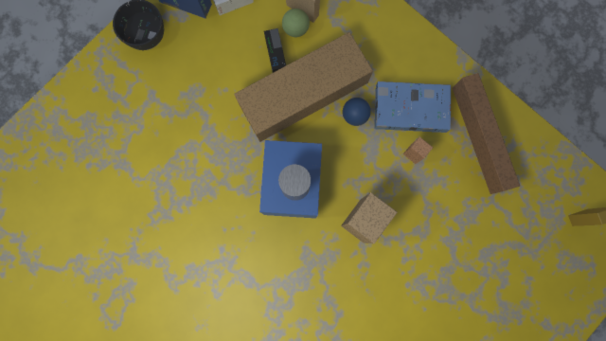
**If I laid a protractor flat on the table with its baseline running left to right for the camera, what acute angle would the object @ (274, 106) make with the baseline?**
29°

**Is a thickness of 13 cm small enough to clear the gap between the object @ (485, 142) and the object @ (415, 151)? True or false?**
false

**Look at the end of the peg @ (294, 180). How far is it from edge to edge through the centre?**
4 cm

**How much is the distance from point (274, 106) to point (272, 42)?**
11 cm

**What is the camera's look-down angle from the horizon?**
82°

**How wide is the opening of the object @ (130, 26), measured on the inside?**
6 cm

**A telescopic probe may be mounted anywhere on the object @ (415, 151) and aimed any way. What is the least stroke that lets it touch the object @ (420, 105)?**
2 cm

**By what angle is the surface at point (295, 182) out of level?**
0°

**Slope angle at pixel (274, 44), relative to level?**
0°

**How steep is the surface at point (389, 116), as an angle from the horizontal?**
0°

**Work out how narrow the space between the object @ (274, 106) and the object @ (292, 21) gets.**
4 cm

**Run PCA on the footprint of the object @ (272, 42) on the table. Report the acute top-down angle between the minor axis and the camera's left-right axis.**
13°

